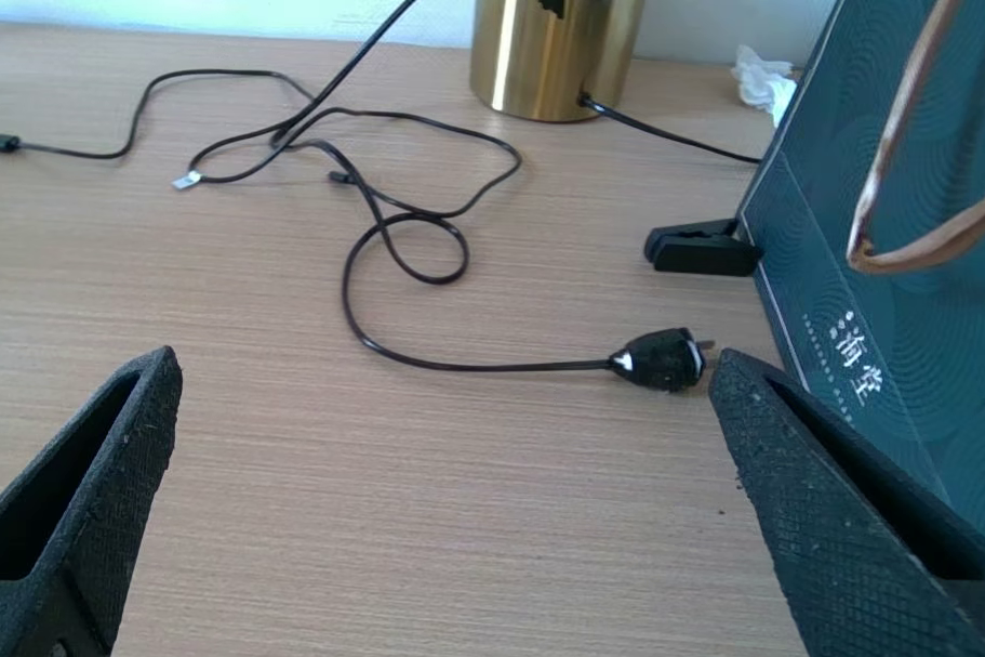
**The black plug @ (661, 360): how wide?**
0.027 meters.

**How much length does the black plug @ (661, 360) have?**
0.042 meters.

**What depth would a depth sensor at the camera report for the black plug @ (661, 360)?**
0.327 meters.

